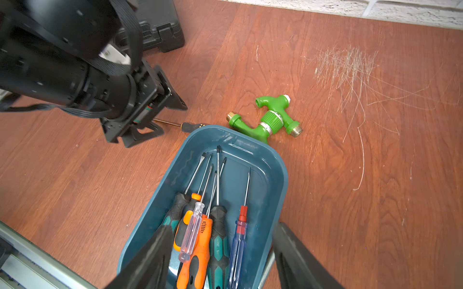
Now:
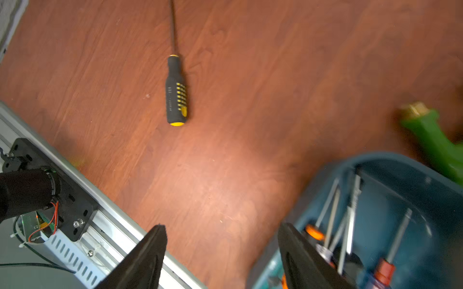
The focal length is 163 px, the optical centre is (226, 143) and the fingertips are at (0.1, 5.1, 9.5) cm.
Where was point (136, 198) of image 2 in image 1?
[53, 229]
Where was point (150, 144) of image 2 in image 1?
[73, 179]
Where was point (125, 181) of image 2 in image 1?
[46, 216]
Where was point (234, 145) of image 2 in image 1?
[138, 163]
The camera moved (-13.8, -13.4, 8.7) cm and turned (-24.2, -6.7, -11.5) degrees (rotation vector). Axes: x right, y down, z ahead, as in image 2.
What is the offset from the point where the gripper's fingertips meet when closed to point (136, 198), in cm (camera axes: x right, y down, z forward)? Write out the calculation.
In image 1: (53, 229)
Lens distortion: small
With the camera's turn undone = (53, 229) rotated by (24.2, 6.7, 11.5) degrees = (95, 122)
Parallax in y = 122 - 198 = -76 px
Pixels from centre = 122 - 143 = -21 px
Depth = (focal length * move down - pixels from centre * move ahead) / parallax = (163 * (-13.4) - (-21) * 8.7) / (-76) = (-2184.2 - (-182.7)) / (-76) = -2001.5 / (-76) = 26.3 cm
Right of the camera: about -14.5 cm
Down from the camera: about 8.4 cm
Offset = (right, down, depth) - fingertips = (-14.5, 8.4, 26.3) - (0.1, 5.1, 9.5) = (-14.6, 3.3, 16.8) cm
Would the fingertips close on that exact spot? no
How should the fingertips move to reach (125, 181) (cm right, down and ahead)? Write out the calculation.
In image 1: (46, 216)
Lens distortion: small
With the camera's turn undone = (46, 216) rotated by (24.2, 6.7, 11.5) degrees = (87, 110)
Parallax in y = 110 - 181 = -71 px
Pixels from centre = 110 - 143 = -33 px
Depth = (focal length * move down - pixels from centre * move ahead) / parallax = (163 * (-13.4) - (-33) * 8.7) / (-71) = (-2184.2 - (-287.1)) / (-71) = -1897.1 / (-71) = 26.7 cm
Right of the camera: about -16.5 cm
Down from the camera: about 5.9 cm
Offset = (right, down, depth) - fingertips = (-16.5, 5.9, 26.7) - (0.1, 5.1, 9.5) = (-16.6, 0.8, 17.2) cm
Would the fingertips close on that exact spot? no
